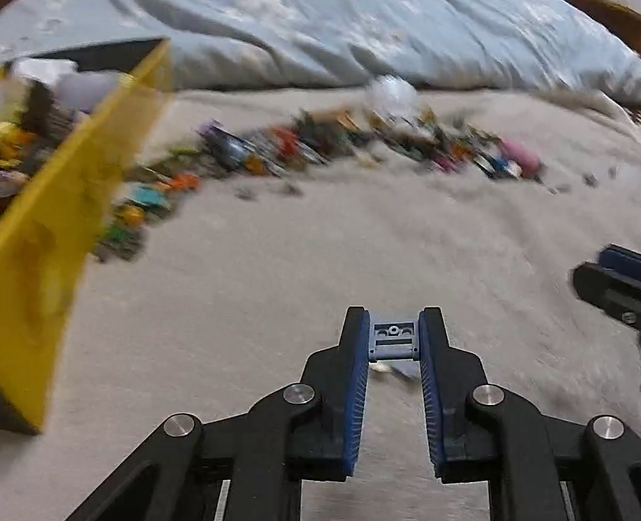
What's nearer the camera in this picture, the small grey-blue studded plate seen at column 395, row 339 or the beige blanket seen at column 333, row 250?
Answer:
The small grey-blue studded plate.
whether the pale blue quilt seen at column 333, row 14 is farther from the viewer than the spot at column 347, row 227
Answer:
Yes.
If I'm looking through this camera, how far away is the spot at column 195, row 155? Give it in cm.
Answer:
36.6 cm.
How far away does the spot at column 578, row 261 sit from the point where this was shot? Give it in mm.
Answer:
266 mm.
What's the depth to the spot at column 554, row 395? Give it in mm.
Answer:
185 mm.
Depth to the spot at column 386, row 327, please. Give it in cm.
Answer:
12.0 cm.
